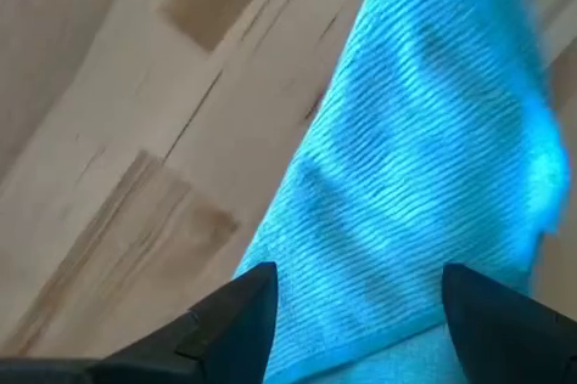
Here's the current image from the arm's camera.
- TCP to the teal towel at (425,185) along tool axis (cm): 1.3
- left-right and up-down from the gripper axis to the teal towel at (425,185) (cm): right: 1.7, up: 2.5
